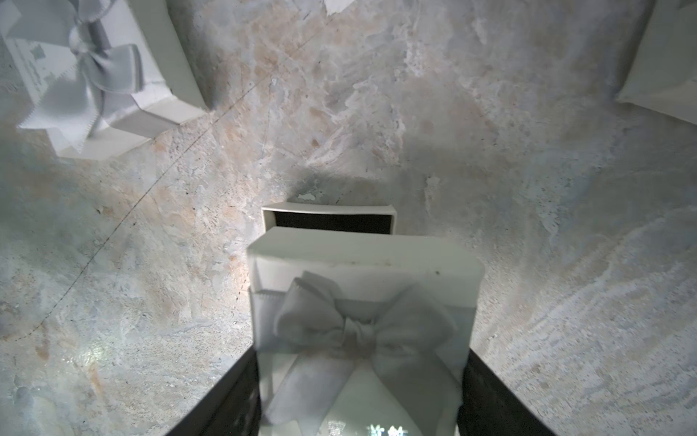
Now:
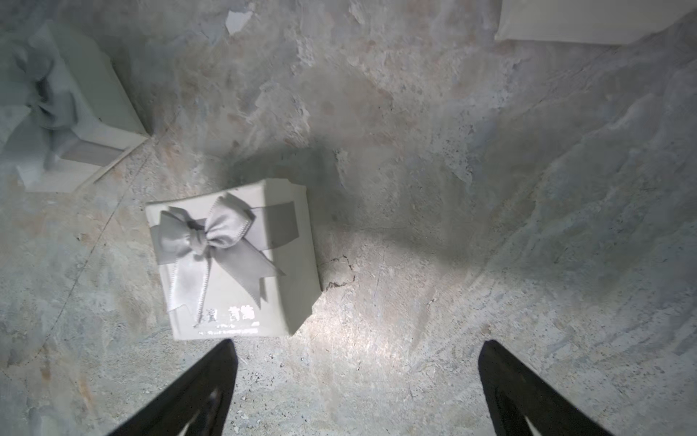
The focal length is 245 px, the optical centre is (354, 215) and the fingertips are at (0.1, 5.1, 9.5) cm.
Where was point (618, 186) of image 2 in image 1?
[683, 262]
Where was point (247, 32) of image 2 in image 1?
[349, 16]
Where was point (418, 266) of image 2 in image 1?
[487, 303]
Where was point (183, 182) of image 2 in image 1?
[244, 172]
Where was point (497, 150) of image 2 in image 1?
[587, 208]
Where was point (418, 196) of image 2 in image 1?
[501, 237]
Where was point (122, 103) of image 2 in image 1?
[184, 66]
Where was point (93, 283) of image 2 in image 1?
[115, 265]
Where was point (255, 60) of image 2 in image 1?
[354, 52]
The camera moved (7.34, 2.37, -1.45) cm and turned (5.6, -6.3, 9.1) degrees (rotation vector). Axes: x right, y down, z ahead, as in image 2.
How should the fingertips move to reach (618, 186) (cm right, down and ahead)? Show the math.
In image 1: (683, 262)
Lens distortion: small
Corrected for the turn = (683, 262) rotated by (-5.6, 6.3, -9.1) degrees = (785, 232)
Shift in x = 785 - 618 = 167 px
Pixels from centre = 785 - 354 = 431 px
Depth = (focal length * move right - pixels from centre * move ahead) / shift = (245 * 7.34 - 431 * (-1.45)) / 167 = (1798.3 - (-624.95)) / 167 = 2423.25 / 167 = 14.5 cm
Right of the camera = (x - centre x) * depth / focal length = (618 - 354) * 14.5 / 245 = 15.6 cm
Down from the camera = (y - centre y) * depth / focal length = (186 - 215) * 14.5 / 245 = -1.7 cm
From the fingertips = (right, down, depth) - fingertips = (15.6, -1.7, 14.5) - (0.1, 5.1, 9.5) = (15.5, -6.8, 5.0) cm
If I closed now, would that point be between the fingertips? no
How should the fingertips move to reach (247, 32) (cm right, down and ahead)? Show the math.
In image 1: (349, 16)
Lens distortion: small
Corrected for the turn = (349, 16) rotated by (-5.6, 6.3, -9.1) degrees = (348, 54)
Shift in x = 348 - 247 = 101 px
Pixels from centre = 348 - 354 = -6 px
Depth = (focal length * move right - pixels from centre * move ahead) / shift = (245 * 7.34 - (-6) * (-1.45)) / 101 = (1798.3 - 8.7) / 101 = 1789.6 / 101 = 17.7 cm
Right of the camera ≈ -7.8 cm
Down from the camera ≈ -12.3 cm
From the fingertips = (right, down, depth) - fingertips = (-7.8, -12.3, 17.7) - (0.1, 5.1, 9.5) = (-7.9, -17.4, 8.2) cm
If I closed now, would that point be between the fingertips? no
